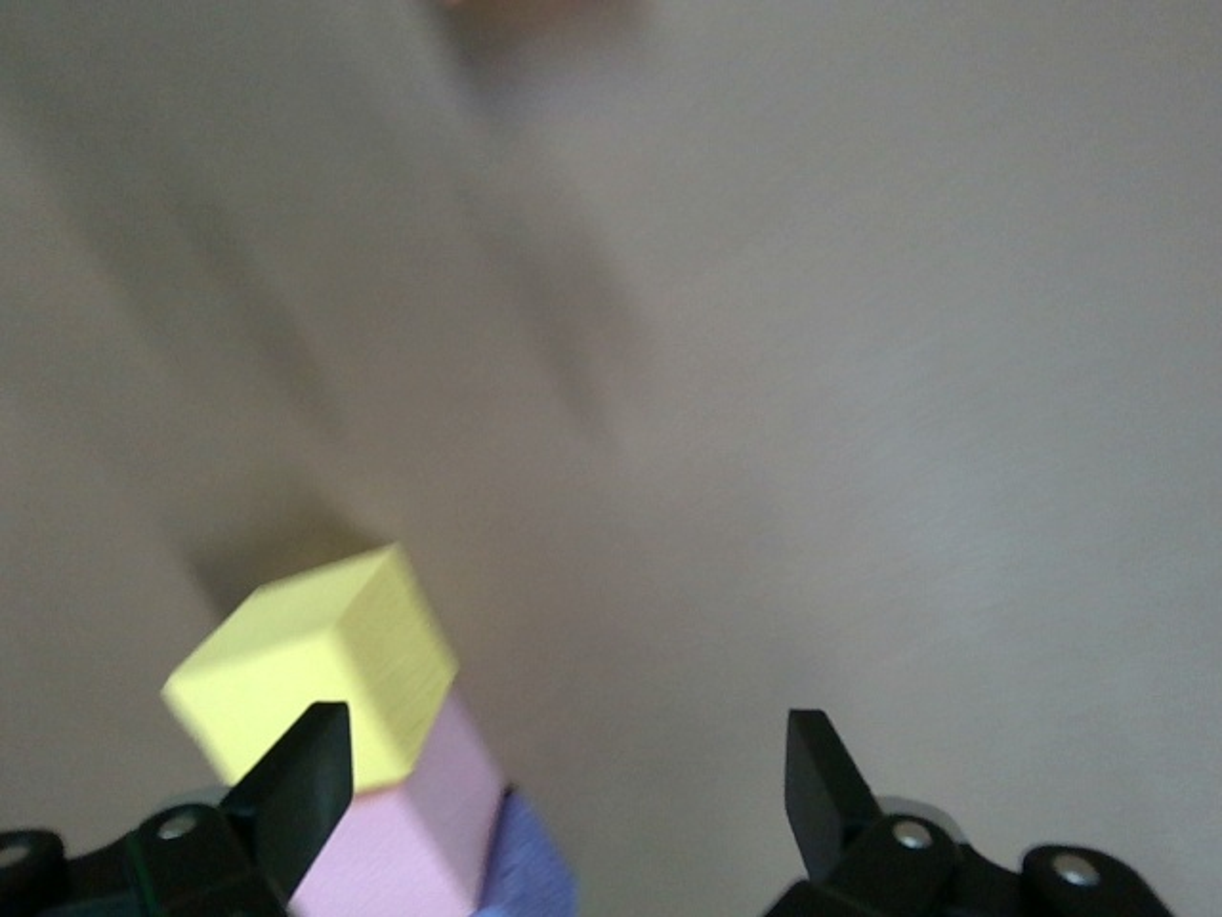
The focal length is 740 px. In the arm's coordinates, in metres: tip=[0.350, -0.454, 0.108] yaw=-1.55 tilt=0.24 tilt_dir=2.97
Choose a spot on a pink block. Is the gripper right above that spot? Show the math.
Pink block: pixel (405, 854)
Where the gripper would land: (603, 533)
Gap right in the picture ≈ -0.067 m
Gap up in the picture ≈ -0.096 m
Picture right, in the arm's axes = (cos(yaw), sin(yaw)) = (cos(-1.55), sin(-1.55)) = (0.021, -1.000)
Picture up, in the arm's axes = (-sin(yaw), cos(yaw)) = (1.000, 0.021)
Move = gap right × picture right + gap up × picture up = -0.067 × (0.021, -1.000) + (-0.096) × (1.000, 0.021) = (-0.097, 0.065) m
Target = tip + move = (0.350, -0.454) + (-0.097, 0.065) = (0.253, -0.389) m
Length of the move = √((-0.097)² + 0.065²) = 0.117 m
Lined up (within 0.02 m)? 0.117 ≥ 0.02, so no
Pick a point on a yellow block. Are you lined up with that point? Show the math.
Yellow block: pixel (337, 631)
Where the gripper would land: (603, 533)
Gap right in the picture ≈ -0.083 m
Gap up in the picture ≈ -0.013 m
Picture right, in the arm's axes = (cos(yaw), sin(yaw)) = (cos(-1.55), sin(-1.55)) = (0.021, -1.000)
Picture up, in the arm's axes = (-sin(yaw), cos(yaw)) = (1.000, 0.021)
Move = gap right × picture right + gap up × picture up = -0.083 × (0.021, -1.000) + (-0.013) × (1.000, 0.021) = (-0.015, 0.083) m
Target = tip + move = (0.350, -0.454) + (-0.015, 0.083) = (0.335, -0.371) m
Length of the move = √((-0.015)² + 0.083²) = 0.084 m
Lined up (within 0.02 m)? 0.084 ≥ 0.02, so no
